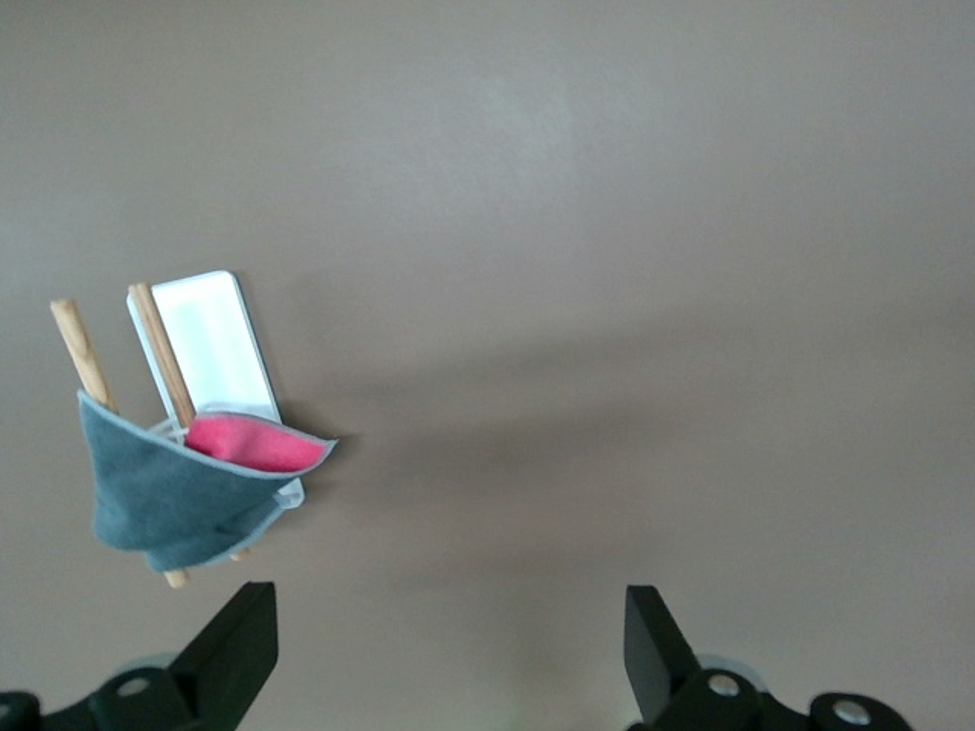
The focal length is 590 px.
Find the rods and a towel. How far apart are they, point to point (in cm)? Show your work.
Rods: pixel (73, 347), depth ~ 43.1 cm
Towel: pixel (160, 497), depth ~ 45.1 cm
Difference across the image ~ 12.6 cm
Depth difference = 45.1 - 43.1 = 2.0 cm
Straight-line distance = sqrt(difference across the image**2 + depth difference**2) = sqrt(12.6**2 + 2.0**2) = 12.8 cm
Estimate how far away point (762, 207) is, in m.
0.502
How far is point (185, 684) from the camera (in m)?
0.111
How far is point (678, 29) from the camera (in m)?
0.472
